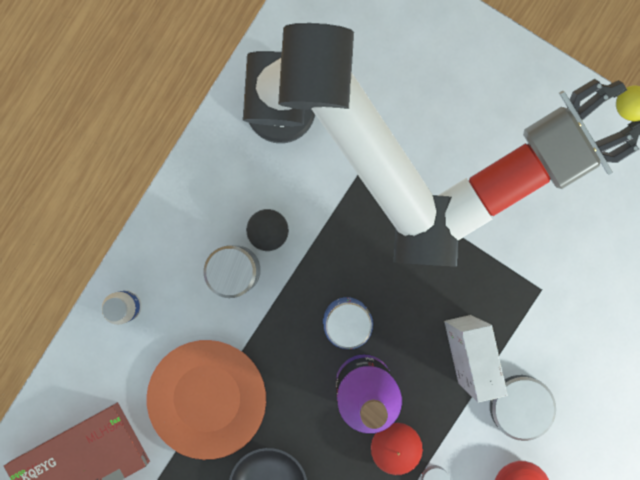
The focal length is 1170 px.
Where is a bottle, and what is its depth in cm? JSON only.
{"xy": [121, 307], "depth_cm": 148.7}
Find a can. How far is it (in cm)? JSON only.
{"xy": [524, 408], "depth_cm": 154.4}
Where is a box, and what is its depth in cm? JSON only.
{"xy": [476, 358], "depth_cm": 138.5}
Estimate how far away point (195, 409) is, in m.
1.57
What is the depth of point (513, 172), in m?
1.30
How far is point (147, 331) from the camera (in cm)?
158.0
